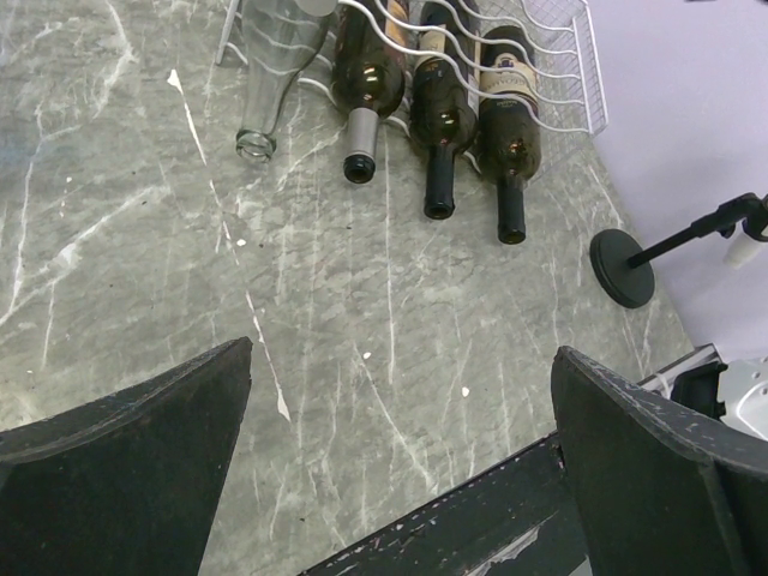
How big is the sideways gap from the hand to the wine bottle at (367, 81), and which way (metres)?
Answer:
left by 0.049 metres
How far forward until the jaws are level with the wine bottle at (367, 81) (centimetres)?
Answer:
approx. 38.7 centimetres
